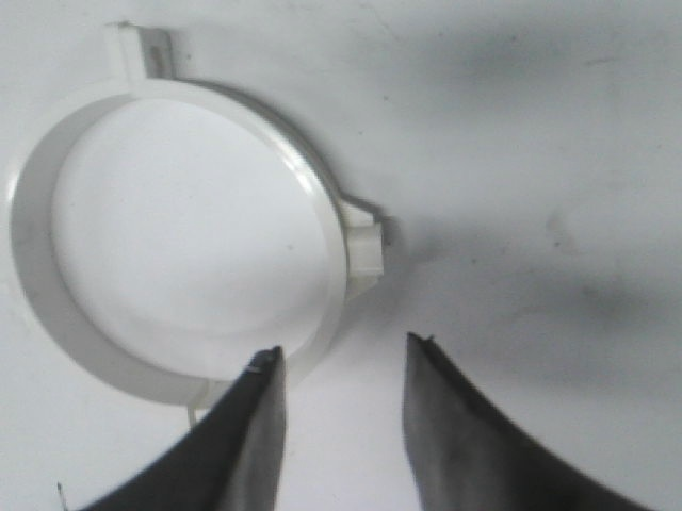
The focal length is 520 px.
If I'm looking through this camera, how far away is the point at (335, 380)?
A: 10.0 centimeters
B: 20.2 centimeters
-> B
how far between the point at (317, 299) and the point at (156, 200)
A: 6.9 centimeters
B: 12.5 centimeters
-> A
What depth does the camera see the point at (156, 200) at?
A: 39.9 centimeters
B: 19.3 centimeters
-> B
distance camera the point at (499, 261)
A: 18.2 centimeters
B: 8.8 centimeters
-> A
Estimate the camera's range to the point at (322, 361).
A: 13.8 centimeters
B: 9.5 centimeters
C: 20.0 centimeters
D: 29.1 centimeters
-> C
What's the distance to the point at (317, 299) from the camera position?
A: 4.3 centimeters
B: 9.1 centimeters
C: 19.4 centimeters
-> C
